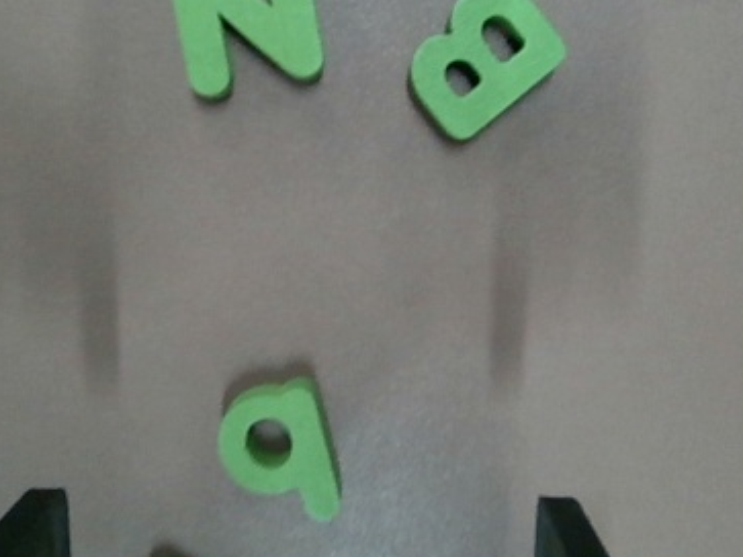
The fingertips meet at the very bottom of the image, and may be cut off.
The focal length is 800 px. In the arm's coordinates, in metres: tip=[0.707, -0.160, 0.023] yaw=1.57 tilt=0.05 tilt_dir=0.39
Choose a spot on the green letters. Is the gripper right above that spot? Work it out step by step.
Green letters: pixel (281, 441)
Where the gripper would land: (308, 494)
Error right in the picture ≈ -0.006 m
Error up in the picture ≈ 0.010 m
Picture right, in the arm's axes = (cos(yaw), sin(yaw)) = (cos(1.57), sin(1.57)) = (0.001, 1.000)
Picture up, in the arm's axes = (-sin(yaw), cos(yaw)) = (-1.000, 0.001)
Move = error right * picture right + error up * picture up = -0.006 * (0.001, 1.000) + 0.010 * (-1.000, 0.001) = (-0.010, -0.006) m
New position = tip + move = (0.707, -0.160) + (-0.010, -0.006) = (0.697, -0.166) m
Length of the move = sqrt((-0.010)^2 + (-0.006)^2) = 0.012 m
Lined up (within 0.02 m)? 0.012 < 0.02, so yes
